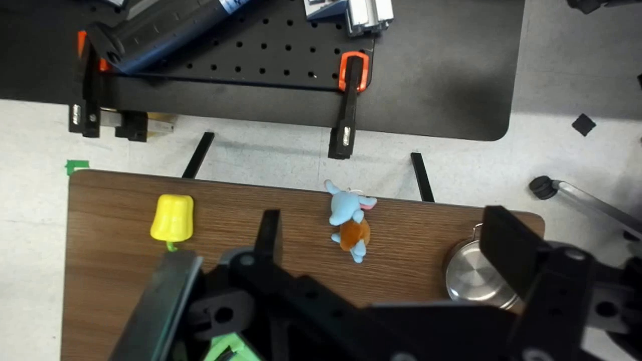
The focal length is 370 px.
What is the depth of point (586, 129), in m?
1.26
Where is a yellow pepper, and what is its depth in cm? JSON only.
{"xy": [172, 218], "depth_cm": 46.2}
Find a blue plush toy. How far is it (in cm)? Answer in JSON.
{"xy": [348, 213], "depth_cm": 47.0}
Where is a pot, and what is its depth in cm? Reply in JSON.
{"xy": [474, 276], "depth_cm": 49.4}
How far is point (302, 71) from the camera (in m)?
0.41
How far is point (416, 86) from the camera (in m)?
0.43
